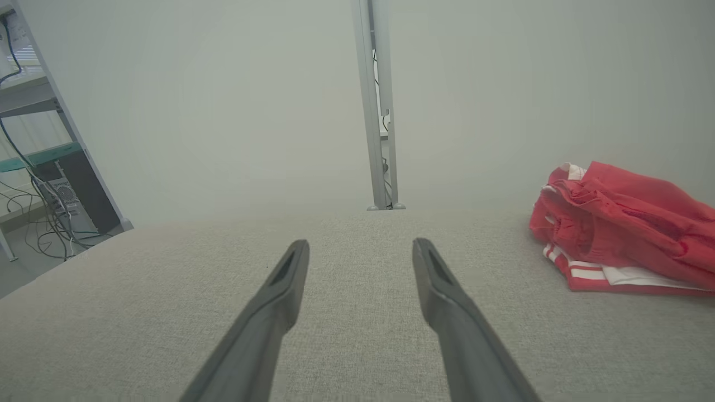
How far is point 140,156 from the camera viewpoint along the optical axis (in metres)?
0.867

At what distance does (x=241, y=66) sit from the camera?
0.696 meters

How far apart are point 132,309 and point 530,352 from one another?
0.394 metres

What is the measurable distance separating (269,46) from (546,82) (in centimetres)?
64.7

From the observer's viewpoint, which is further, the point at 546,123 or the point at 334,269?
the point at 546,123

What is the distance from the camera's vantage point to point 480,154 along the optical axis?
0.696 metres

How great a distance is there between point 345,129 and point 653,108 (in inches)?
27.46

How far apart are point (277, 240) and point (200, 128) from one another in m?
0.590

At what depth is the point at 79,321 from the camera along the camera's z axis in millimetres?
297

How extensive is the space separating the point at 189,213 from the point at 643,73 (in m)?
1.274

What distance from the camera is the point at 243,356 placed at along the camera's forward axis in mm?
63

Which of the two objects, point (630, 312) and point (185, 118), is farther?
point (185, 118)

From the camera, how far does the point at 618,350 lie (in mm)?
192

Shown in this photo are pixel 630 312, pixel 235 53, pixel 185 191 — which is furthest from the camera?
pixel 185 191

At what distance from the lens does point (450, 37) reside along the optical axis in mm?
595

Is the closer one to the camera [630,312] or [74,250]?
[630,312]

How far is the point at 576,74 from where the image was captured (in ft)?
1.884

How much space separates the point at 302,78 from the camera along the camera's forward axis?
68.7cm

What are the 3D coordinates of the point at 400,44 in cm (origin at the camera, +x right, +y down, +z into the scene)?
(10.0, -40.9, 62.2)

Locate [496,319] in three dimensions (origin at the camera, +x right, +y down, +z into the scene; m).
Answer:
(0.117, 0.080, 0.231)

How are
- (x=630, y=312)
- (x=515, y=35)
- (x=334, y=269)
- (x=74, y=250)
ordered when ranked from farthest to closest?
(x=74, y=250), (x=515, y=35), (x=334, y=269), (x=630, y=312)

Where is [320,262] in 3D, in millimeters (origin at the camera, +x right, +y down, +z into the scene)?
(-45, 48, 339)

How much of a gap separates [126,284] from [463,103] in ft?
2.386
